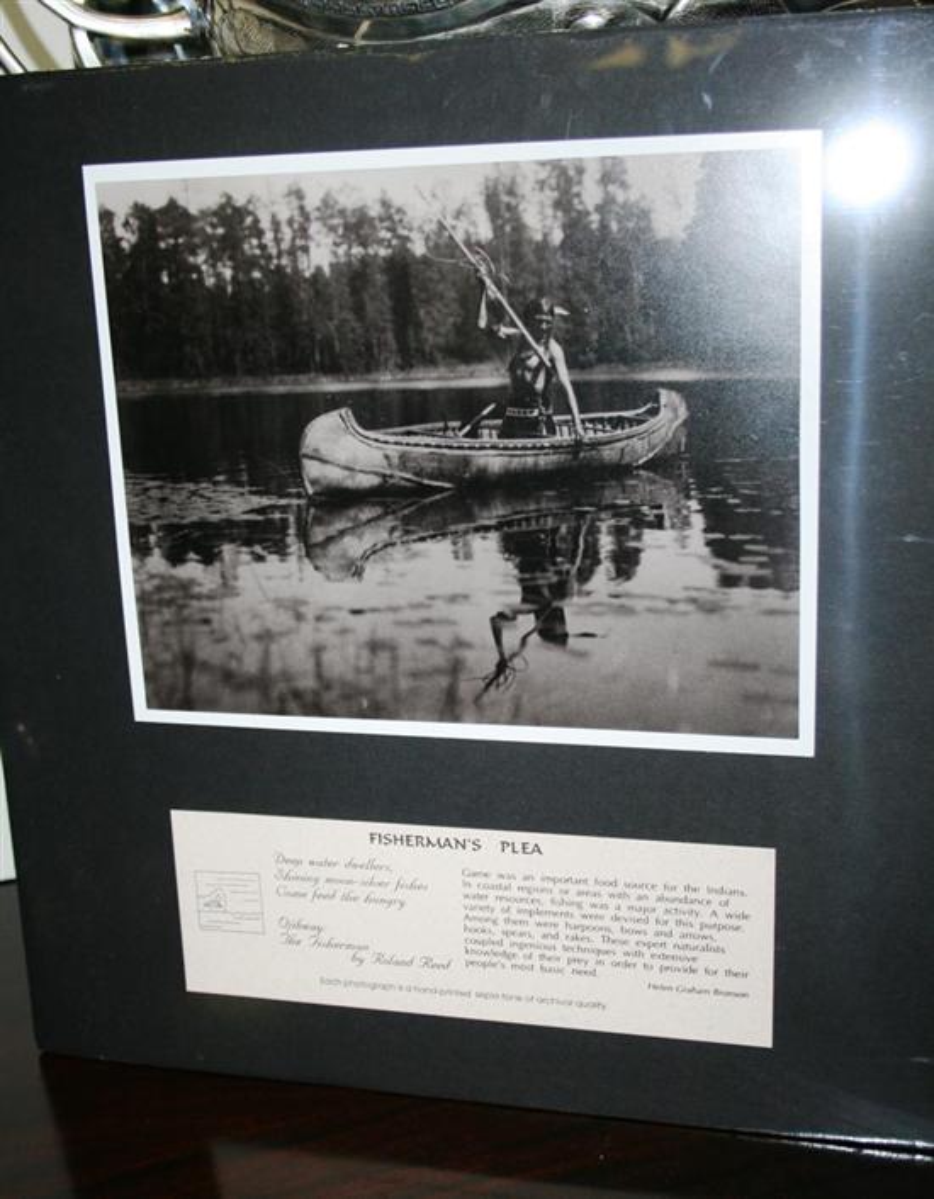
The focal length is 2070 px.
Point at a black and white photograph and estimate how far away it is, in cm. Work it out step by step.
Pixel: (467, 439)
Edges: (106, 408), (814, 464)
Span in pixels = sqrt((814 - 106)**2 + (464 - 408)**2) = 710 px
True span ~ 25.0 cm
Depth = focal length * true span / span in pixels = 2070 * 25.0 / 710 = 72.9 cm
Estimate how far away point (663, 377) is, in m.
0.711
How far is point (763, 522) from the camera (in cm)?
71.1
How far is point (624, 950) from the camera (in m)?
0.759
